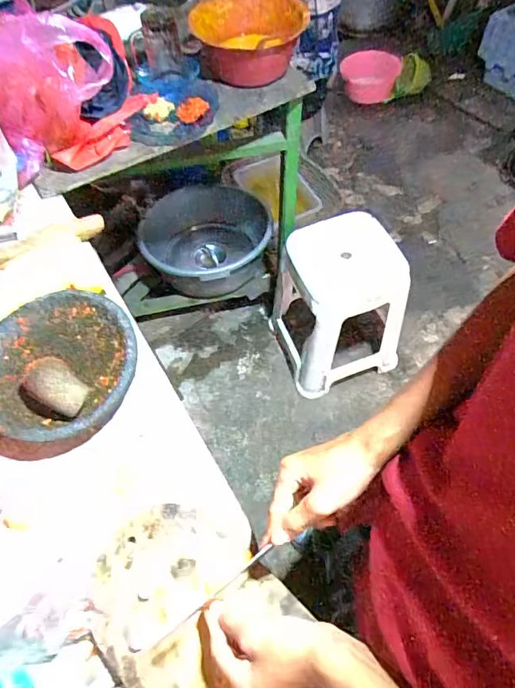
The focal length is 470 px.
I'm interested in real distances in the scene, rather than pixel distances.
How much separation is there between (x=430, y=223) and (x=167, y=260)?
43.91 inches

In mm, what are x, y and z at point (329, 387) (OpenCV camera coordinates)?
(230, 139, 1510)

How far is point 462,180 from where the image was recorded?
2.061 metres

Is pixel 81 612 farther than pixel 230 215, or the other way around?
pixel 230 215

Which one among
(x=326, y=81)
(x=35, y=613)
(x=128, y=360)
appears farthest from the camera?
(x=326, y=81)

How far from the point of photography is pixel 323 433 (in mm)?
1475

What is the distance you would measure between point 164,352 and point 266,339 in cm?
36.2

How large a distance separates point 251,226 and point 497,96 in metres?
1.450

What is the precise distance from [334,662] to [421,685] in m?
0.066

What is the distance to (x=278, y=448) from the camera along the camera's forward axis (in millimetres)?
1463

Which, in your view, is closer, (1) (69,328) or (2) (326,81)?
(1) (69,328)

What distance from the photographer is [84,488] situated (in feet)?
1.845

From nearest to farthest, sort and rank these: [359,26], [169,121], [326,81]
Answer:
[169,121], [326,81], [359,26]

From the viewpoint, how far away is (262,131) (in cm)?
105.6

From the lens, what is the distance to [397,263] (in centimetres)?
124.2

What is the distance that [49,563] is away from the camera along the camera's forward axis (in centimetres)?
51.6

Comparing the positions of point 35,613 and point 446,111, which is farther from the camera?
point 446,111

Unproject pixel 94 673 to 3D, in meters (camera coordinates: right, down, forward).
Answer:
(-0.168, 0.339, 0.484)

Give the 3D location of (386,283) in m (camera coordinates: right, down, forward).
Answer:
(0.342, -0.160, 1.243)

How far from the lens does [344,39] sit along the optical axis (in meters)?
2.139

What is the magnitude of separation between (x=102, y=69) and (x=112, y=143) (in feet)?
0.395

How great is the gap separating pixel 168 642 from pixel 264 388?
3.673 feet

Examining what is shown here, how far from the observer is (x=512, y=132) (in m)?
2.095
